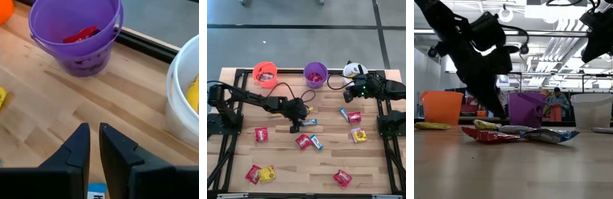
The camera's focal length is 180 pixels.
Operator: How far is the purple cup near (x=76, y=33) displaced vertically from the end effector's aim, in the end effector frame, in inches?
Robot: 2.1 inches up
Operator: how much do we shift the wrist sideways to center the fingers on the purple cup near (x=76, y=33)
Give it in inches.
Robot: 0.7 inches to the left
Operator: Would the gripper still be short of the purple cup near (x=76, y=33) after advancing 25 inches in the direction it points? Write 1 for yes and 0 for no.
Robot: 0
